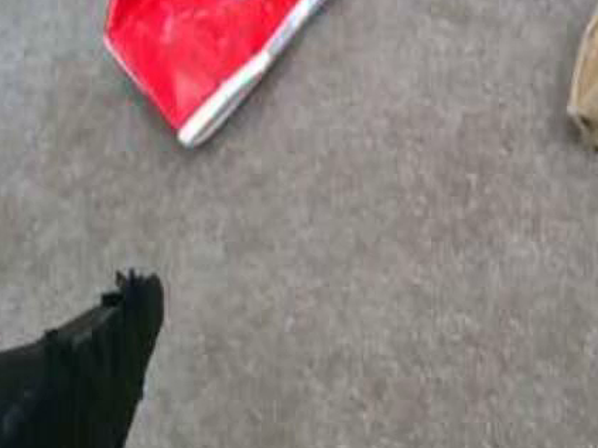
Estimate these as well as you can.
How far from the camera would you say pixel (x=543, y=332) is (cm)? 31.5 cm
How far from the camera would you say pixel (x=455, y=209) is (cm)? 35.7 cm
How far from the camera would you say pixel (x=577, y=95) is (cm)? 35.7 cm
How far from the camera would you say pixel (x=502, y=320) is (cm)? 32.1 cm
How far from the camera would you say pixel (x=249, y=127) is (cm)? 40.0 cm
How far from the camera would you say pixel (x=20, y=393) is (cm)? 9.0 cm
